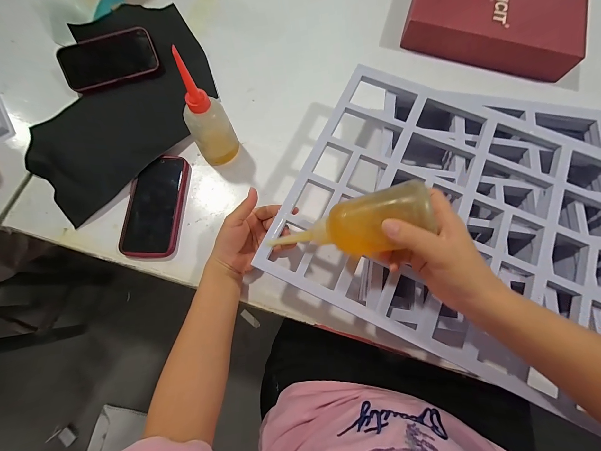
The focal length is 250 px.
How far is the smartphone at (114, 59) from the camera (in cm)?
45.9
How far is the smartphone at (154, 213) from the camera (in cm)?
40.4
